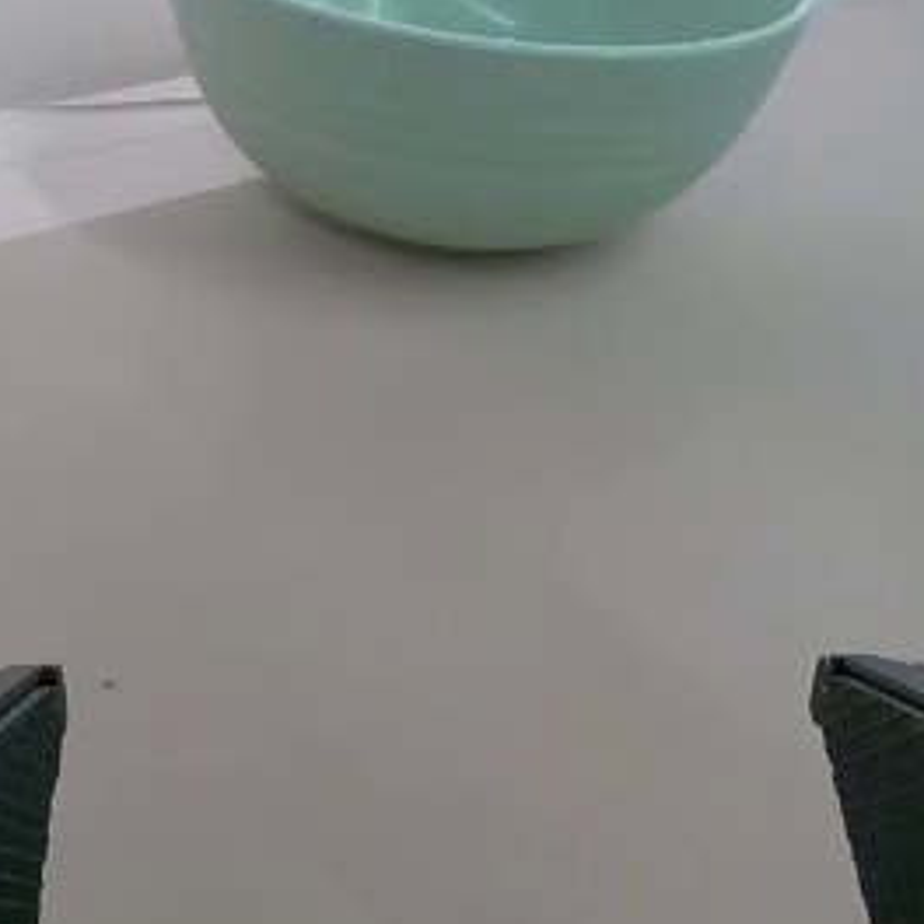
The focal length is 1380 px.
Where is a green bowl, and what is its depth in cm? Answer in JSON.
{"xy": [470, 54], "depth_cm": 24.6}
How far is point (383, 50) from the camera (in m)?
0.251
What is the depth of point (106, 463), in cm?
23.5
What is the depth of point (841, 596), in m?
0.218
